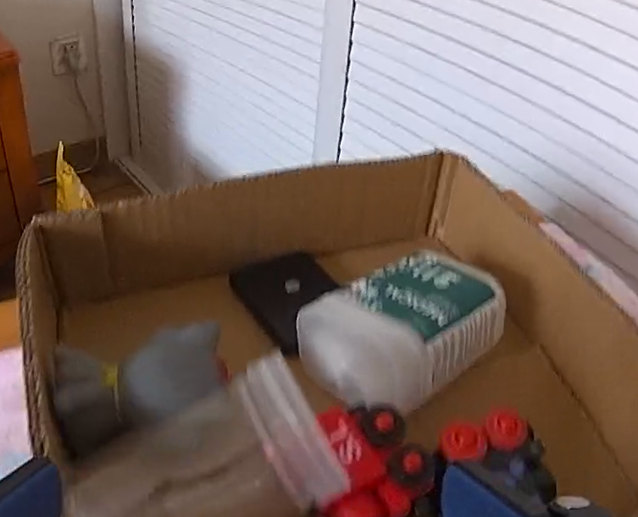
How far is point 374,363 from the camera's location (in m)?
0.265

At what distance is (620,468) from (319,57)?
67.3 cm

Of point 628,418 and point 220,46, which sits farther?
point 220,46

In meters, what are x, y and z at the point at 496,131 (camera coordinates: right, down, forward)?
(0.179, -0.128, 0.608)

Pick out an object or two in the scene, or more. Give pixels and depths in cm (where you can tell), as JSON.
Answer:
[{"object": "grey cloth", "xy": [168, 380], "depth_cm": 24.2}, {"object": "clear plastic cup", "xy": [227, 460]}]

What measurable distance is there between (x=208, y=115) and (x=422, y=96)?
22.74 inches

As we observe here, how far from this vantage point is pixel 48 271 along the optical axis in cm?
30.6

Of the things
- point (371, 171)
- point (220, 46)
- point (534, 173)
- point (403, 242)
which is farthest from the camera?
point (220, 46)

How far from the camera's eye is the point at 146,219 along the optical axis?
0.320 metres

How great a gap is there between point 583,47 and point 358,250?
29.3 cm

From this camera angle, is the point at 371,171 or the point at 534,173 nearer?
the point at 371,171

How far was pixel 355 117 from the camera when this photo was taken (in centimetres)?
77.7

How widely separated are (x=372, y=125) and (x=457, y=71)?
0.158 m

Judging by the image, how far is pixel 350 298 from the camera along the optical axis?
0.940 ft

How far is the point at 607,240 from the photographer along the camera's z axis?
0.539 metres

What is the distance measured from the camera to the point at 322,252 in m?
0.383

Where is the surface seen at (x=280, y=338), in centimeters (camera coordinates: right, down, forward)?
(-1.9, 4.0, 31.7)

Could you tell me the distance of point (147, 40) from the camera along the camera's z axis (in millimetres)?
1271
